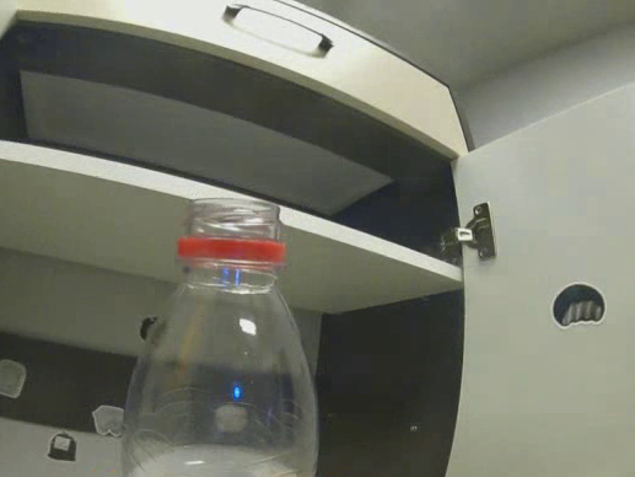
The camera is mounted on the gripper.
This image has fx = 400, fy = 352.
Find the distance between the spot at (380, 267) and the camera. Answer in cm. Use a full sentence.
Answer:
Relative to the camera, the spot at (380, 267) sits at a depth of 34.9 centimetres.
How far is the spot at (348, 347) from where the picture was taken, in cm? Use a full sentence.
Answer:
The depth of the spot at (348, 347) is 50.6 centimetres.
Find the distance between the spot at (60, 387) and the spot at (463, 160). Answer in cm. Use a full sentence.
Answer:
Measured point to point, the spot at (60, 387) and the spot at (463, 160) are 55.0 centimetres apart.
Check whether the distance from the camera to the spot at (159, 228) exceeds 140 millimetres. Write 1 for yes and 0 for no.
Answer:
1
